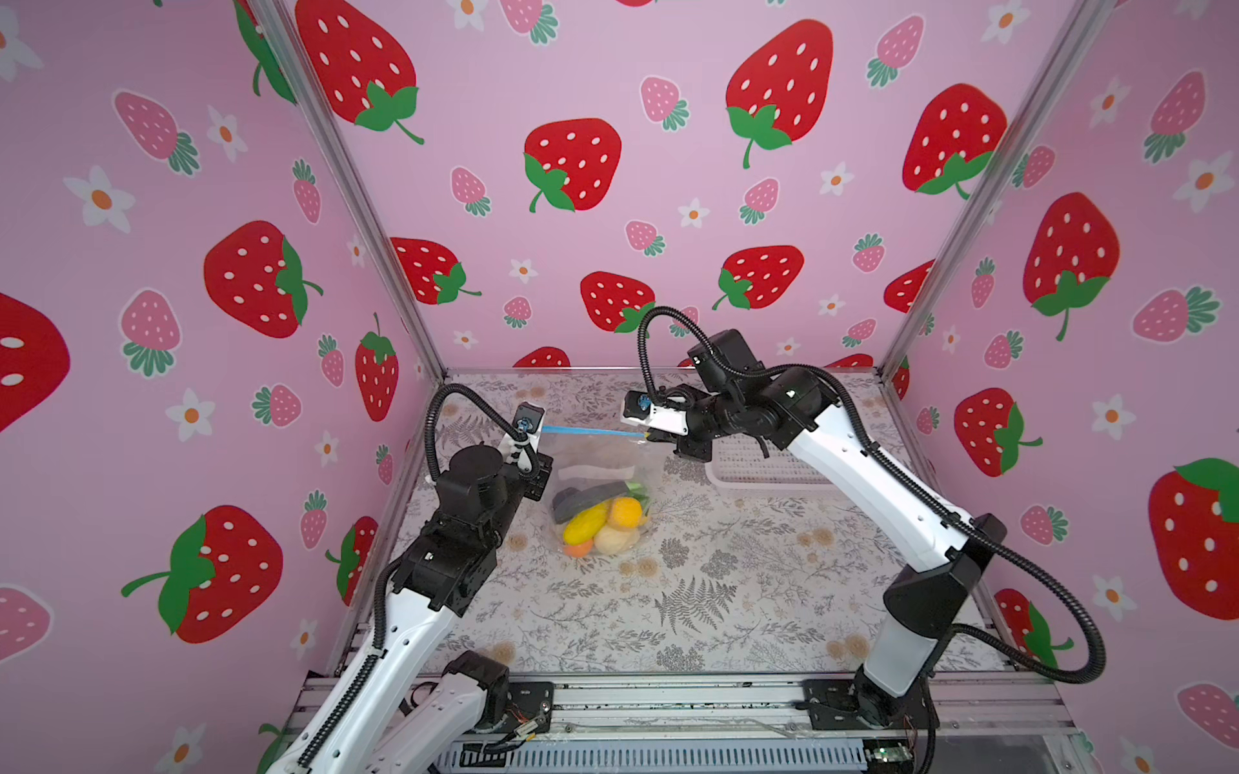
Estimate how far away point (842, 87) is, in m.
0.788
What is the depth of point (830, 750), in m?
0.722
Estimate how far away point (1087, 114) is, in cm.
71.3
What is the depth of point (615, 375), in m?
1.238
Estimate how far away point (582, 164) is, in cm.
88.8
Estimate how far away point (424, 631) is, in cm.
45.9
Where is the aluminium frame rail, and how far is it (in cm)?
(600, 727), 74.3 cm
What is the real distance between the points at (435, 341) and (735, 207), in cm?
78.9
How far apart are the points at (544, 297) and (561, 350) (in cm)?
16.1
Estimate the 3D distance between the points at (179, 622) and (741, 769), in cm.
77.9
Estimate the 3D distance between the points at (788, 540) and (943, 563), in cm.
51.1
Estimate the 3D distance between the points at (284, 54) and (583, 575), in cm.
97.9
